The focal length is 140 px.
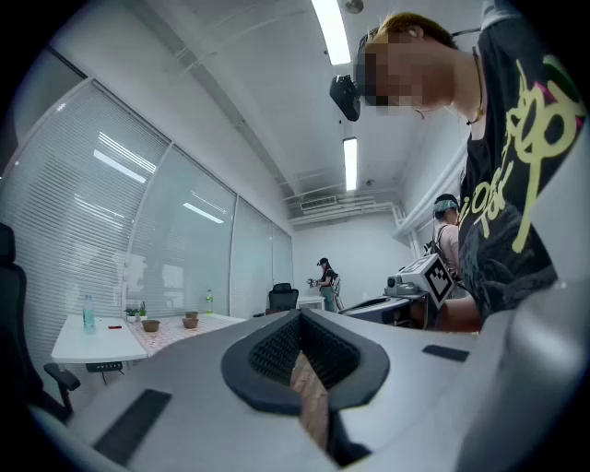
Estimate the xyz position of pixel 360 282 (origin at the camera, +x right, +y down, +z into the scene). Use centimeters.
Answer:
(155.7, 108.6, 308.3)

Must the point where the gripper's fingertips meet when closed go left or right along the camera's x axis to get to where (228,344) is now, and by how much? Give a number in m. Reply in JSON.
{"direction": "left", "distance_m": 0.046}

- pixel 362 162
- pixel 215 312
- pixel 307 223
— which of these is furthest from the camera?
pixel 307 223

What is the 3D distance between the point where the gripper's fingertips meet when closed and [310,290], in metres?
3.489

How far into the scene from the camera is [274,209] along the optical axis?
3016 mm

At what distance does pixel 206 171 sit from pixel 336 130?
212.3 cm

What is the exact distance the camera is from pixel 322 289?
2906mm

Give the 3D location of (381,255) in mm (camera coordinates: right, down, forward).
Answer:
(2110, 456, 3125)

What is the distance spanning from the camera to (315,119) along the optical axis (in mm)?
1822

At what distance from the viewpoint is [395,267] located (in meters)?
2.931

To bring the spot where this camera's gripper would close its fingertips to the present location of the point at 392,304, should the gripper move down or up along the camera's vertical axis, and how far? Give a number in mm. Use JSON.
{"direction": "down", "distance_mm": 42}

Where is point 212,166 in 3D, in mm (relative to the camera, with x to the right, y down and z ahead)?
(-1046, -892, 1476)

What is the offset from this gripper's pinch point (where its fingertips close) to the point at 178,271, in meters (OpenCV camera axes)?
(-1.037, 0.244, 0.875)

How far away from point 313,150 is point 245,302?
9.304 ft

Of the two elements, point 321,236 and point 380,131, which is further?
point 321,236

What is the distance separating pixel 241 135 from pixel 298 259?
10.224 feet

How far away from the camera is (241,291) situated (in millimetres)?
1673

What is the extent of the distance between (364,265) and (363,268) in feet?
0.308

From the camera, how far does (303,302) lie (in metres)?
2.637

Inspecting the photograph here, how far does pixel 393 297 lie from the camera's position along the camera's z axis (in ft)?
0.647

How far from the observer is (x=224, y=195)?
5.467 ft

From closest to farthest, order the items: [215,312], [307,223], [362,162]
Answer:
[215,312]
[362,162]
[307,223]

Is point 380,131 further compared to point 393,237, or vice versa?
point 393,237

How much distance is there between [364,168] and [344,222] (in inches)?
59.82

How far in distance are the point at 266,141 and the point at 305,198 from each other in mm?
1960

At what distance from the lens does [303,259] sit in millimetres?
3662

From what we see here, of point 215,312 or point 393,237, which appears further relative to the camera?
point 393,237
